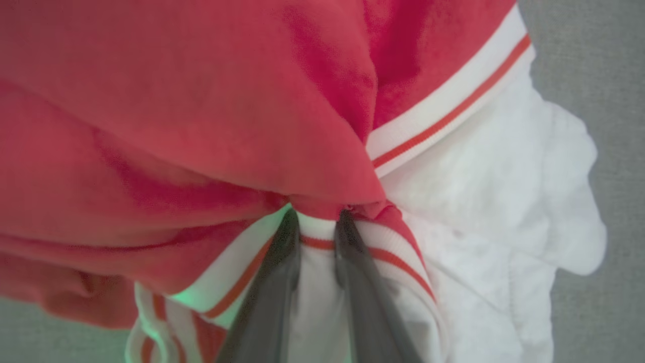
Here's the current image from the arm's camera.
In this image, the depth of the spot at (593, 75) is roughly 0.12 metres.
